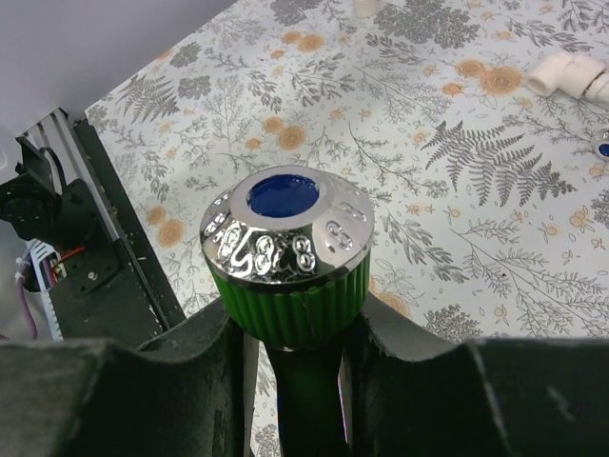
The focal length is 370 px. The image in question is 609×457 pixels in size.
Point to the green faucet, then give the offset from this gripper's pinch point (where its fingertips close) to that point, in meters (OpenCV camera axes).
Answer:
(285, 251), offset (-0.001, -0.013, -0.074)

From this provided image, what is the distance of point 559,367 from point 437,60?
0.532 metres

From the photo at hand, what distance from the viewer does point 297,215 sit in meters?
0.078

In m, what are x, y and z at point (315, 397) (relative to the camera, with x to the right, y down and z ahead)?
(0.003, 0.047, 0.103)

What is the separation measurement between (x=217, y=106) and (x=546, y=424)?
0.592 meters

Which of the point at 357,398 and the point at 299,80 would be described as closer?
the point at 357,398

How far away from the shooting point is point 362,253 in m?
0.079

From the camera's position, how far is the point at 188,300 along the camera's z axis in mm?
432

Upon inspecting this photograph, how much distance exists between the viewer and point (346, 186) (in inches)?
3.47

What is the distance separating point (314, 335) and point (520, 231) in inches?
13.67

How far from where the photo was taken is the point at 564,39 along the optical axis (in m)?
0.444

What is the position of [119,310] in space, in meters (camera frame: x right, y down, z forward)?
(-0.222, 0.098, 0.448)

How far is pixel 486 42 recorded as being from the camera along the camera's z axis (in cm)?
47.5

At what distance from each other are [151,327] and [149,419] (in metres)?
0.418

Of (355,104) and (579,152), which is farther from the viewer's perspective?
(355,104)

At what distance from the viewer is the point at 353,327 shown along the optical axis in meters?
0.103

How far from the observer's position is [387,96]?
1.581 feet

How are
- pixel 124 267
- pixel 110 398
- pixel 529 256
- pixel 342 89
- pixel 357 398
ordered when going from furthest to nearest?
pixel 342 89 > pixel 124 267 > pixel 529 256 > pixel 357 398 > pixel 110 398
